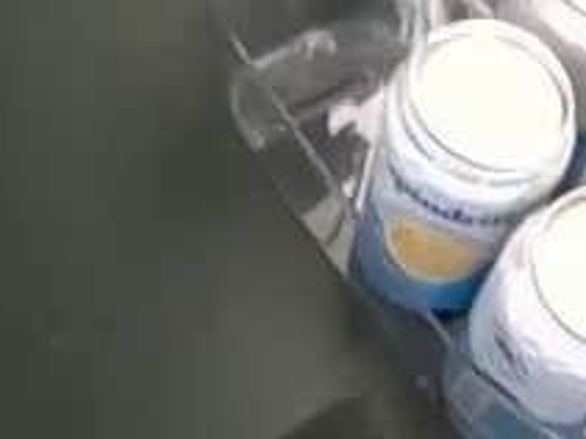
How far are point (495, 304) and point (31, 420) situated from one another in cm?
19.2

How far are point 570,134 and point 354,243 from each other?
13.2cm

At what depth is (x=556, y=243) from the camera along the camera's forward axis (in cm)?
27.8

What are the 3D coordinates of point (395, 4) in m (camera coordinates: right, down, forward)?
(0.053, -0.108, 0.460)

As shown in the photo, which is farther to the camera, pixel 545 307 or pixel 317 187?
pixel 317 187

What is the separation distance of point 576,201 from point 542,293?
0.037 metres

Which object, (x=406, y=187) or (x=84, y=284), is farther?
(x=84, y=284)

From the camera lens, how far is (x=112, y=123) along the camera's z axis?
1.415 feet

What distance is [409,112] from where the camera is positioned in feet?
0.969

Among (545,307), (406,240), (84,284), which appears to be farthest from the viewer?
(84,284)

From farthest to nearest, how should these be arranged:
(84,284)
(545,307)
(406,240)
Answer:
(84,284) > (406,240) > (545,307)

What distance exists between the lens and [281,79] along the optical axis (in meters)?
0.443

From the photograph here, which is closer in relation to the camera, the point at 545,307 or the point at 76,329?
the point at 545,307

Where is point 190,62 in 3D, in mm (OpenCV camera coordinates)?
(-45, -73, 448)

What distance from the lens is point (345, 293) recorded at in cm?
40.0

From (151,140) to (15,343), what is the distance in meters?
0.107

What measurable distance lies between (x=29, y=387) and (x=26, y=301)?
1.44 inches

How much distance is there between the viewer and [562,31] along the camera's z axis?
1.042 ft

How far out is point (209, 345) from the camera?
0.387m

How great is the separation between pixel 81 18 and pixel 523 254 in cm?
26.7

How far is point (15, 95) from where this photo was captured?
43.6 centimetres

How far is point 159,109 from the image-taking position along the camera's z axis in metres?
0.436

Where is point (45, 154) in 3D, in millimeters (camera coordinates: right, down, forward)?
(-104, -27, 423)
